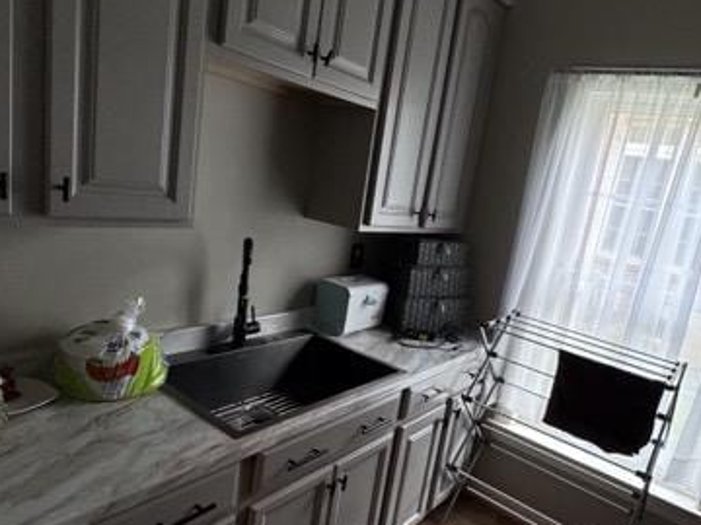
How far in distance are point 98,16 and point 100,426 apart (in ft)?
2.81

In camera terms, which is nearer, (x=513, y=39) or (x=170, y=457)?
(x=170, y=457)

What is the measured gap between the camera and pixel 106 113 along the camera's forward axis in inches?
42.8

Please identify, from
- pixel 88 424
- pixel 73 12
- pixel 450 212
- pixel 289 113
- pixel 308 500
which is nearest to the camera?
pixel 73 12

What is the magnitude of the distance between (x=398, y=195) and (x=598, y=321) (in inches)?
39.6

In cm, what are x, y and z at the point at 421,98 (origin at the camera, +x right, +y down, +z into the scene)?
(27, -60, 189)

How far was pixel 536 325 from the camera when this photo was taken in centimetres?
222

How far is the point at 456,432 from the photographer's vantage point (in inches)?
86.0

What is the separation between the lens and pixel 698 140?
70.4 inches

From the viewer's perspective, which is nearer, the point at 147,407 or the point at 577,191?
the point at 147,407

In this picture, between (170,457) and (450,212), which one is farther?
(450,212)

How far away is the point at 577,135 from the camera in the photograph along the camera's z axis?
6.83 feet

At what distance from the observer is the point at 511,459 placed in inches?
92.0

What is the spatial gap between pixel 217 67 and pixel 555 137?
1.39 meters

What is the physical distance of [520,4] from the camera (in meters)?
2.26

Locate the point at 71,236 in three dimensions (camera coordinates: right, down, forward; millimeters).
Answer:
(-719, -63, 1405)

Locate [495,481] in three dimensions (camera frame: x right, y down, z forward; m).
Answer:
(0.73, 1.09, 2.40)

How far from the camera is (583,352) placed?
2.06m

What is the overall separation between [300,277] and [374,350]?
43 centimetres

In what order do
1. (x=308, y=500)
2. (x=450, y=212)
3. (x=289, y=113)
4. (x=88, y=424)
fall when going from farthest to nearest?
(x=450, y=212), (x=289, y=113), (x=308, y=500), (x=88, y=424)

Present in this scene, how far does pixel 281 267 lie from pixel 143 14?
1032 millimetres

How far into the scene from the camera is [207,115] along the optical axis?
1.63 metres

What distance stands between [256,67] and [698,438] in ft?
6.65
